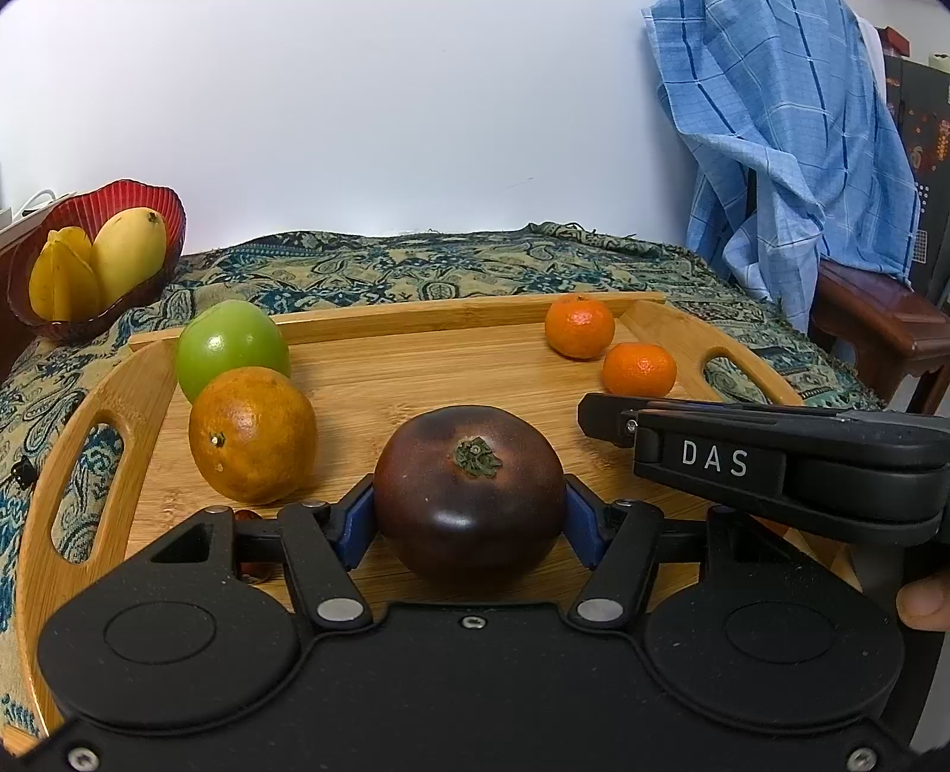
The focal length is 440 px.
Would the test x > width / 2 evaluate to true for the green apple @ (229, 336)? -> No
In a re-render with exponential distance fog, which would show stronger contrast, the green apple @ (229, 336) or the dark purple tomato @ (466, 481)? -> The dark purple tomato
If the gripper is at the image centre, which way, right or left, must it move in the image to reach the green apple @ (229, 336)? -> Left
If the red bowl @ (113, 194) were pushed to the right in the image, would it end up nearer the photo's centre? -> Yes
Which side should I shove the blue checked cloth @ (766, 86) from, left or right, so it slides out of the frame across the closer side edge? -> Left
